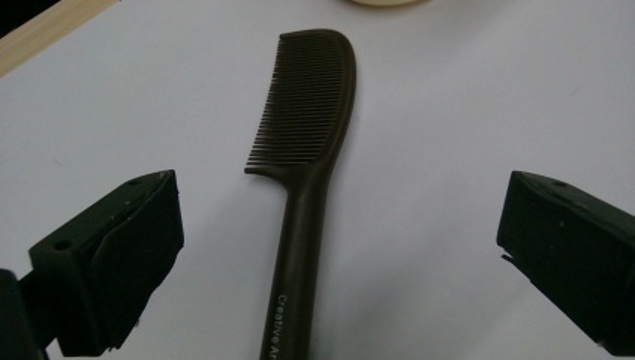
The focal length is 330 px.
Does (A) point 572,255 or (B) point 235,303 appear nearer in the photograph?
(A) point 572,255

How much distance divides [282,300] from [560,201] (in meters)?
0.100

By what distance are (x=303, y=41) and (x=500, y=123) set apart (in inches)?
4.81

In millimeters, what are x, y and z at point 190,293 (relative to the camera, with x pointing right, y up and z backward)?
(-59, -53, -152)

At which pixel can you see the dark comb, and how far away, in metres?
(303,195), 0.151 metres

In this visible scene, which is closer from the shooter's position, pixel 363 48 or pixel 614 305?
pixel 614 305

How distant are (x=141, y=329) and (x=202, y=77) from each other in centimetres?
14.7

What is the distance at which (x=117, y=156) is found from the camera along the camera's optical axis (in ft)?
0.629

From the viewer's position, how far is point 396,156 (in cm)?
16.4

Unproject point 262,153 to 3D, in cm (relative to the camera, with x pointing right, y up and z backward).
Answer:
(-2.9, 1.4, -17.3)

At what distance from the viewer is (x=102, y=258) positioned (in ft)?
0.201

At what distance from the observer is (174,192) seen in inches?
3.52

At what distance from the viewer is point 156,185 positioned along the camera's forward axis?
3.27 inches

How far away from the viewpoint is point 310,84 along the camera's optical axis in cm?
18.3

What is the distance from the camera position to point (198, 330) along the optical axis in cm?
14.4

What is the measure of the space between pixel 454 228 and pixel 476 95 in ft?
0.245

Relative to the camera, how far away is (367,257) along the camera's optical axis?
14.6 centimetres

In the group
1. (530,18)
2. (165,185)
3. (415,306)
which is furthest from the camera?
(530,18)
